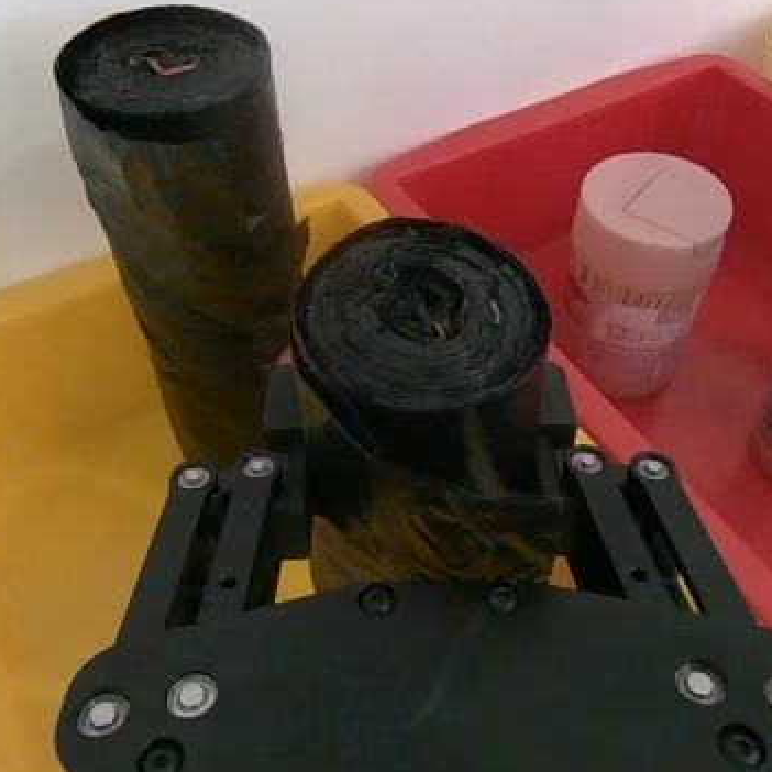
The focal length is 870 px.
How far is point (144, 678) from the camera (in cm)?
11.4
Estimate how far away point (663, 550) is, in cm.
14.4
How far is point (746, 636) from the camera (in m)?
0.115
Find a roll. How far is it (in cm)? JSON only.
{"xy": [166, 84], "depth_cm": 18.9}
